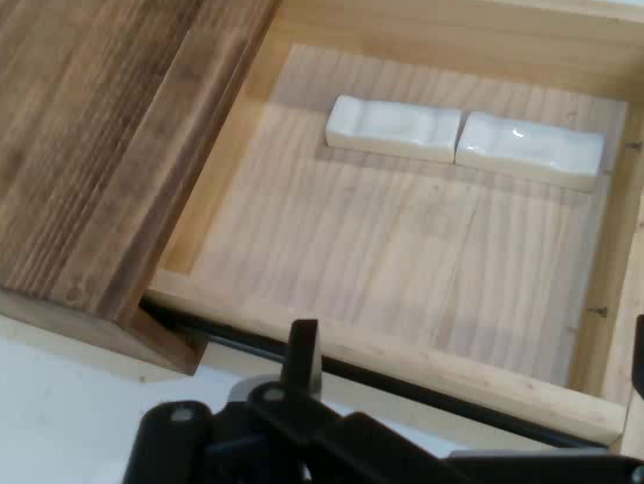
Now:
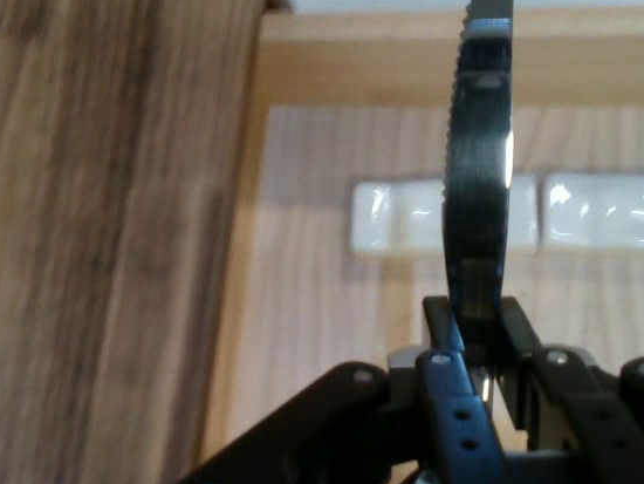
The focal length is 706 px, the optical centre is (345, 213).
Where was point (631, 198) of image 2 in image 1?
[524, 133]
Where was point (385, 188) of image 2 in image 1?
[358, 100]
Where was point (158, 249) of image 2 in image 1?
[197, 65]
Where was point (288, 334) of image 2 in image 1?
[265, 185]
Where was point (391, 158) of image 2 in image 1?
[369, 90]
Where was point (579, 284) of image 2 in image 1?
[476, 187]
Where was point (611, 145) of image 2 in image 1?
[521, 106]
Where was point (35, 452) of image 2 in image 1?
[82, 164]
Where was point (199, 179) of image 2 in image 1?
[235, 32]
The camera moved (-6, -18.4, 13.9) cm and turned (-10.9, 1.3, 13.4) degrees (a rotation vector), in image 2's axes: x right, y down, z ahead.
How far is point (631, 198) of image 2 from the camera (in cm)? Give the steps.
Match in image 1: (524, 133)
Lens distortion: small
Without the rotation = (524, 133) rotated by (10.9, -1.3, -13.4) degrees = (475, -46)
Parallax in y = -46 - 198 = -244 px
Pixels from centre = -46 - 213 = -259 px
Depth = (focal length × move down - pixels from centre × move ahead) / parallax = (706 × (-18.4) - (-259) × 13.9) / (-244) = (-12990.4 - (-3600.1)) / (-244) = -9390.3 / (-244) = 38.5 cm
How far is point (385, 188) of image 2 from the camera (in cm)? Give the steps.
Match in image 1: (358, 100)
Lens distortion: small
Without the rotation = (358, 100) rotated by (10.9, -1.3, -13.4) degrees = (298, -41)
Parallax in y = -41 - 188 = -229 px
Pixels from centre = -41 - 213 = -254 px
Depth = (focal length × move down - pixels from centre × move ahead) / parallax = (706 × (-18.4) - (-254) × 13.9) / (-229) = (-12990.4 - (-3530.6)) / (-229) = -9459.8 / (-229) = 41.3 cm
